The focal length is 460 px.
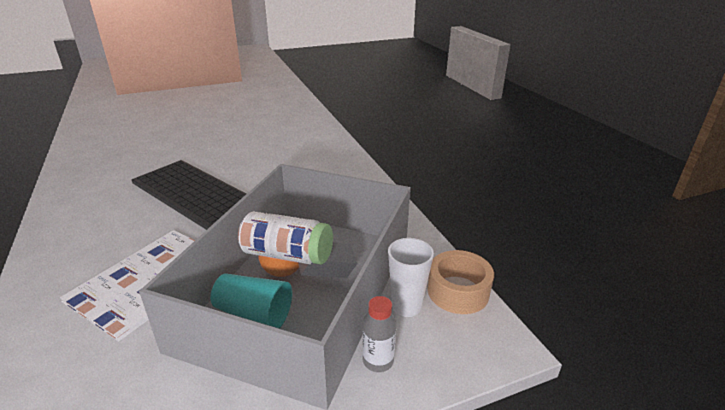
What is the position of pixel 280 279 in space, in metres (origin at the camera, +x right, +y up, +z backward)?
(-0.139, -0.128, -0.791)

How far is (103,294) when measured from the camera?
0.750 metres

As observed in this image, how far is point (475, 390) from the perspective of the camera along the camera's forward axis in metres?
0.614

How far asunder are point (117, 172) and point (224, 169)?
9.99 inches

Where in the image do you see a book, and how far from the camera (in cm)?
[121,287], 76.3 cm

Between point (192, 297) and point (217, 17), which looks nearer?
point (192, 297)

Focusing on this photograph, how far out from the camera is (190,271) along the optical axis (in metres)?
0.683

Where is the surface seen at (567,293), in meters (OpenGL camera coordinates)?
(0.815, -0.352, -1.844)

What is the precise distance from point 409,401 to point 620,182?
2.466 meters

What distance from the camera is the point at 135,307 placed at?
2.381 feet

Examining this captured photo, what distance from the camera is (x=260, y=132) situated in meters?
1.317

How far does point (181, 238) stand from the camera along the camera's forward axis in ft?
2.876

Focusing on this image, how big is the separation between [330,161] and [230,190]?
0.272 m

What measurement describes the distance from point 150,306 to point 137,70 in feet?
4.000

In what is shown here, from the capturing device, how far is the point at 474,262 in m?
0.773

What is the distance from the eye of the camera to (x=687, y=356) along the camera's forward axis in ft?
5.201

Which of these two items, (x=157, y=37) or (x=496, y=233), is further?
(x=496, y=233)

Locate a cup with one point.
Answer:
(409,276)

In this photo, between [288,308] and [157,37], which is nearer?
[288,308]
